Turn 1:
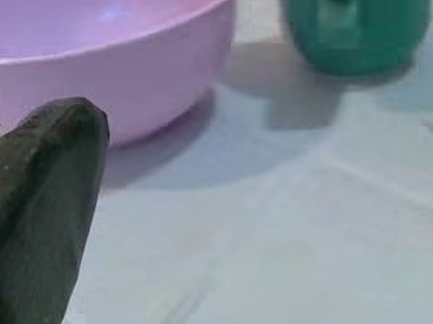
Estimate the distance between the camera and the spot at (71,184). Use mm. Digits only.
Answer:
84
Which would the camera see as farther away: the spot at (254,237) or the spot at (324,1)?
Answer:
spot at (324,1)
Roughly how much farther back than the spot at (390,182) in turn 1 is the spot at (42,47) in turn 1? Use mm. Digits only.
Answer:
77
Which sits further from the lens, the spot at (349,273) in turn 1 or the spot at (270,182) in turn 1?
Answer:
spot at (270,182) in turn 1
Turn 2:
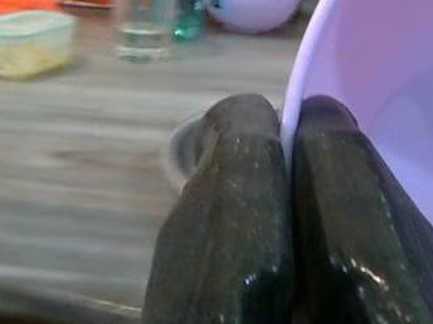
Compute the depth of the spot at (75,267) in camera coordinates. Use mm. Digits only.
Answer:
251
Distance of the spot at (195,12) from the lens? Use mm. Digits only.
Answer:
620
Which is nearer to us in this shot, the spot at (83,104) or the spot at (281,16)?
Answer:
spot at (83,104)
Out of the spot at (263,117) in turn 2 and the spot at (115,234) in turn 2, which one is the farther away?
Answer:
spot at (115,234) in turn 2
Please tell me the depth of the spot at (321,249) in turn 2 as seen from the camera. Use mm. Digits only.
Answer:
62
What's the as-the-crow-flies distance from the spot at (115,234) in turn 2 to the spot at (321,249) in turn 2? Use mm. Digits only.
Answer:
223
